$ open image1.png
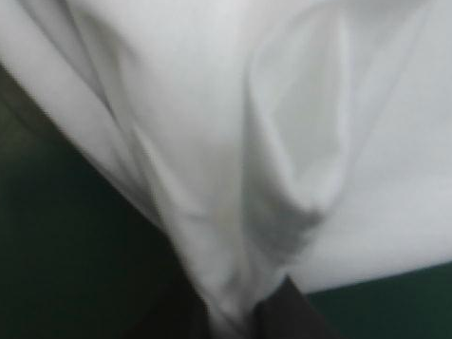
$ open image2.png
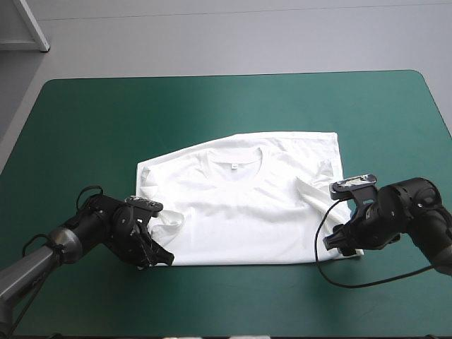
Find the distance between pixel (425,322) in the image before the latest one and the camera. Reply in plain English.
It's about 12.8 centimetres away.
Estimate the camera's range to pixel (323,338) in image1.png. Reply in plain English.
It's about 7.6 centimetres away.
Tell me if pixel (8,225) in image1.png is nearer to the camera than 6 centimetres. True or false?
False
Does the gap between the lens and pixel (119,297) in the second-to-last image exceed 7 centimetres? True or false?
True
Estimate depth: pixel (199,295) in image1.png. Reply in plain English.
Roughly 9.1 centimetres from the viewpoint.
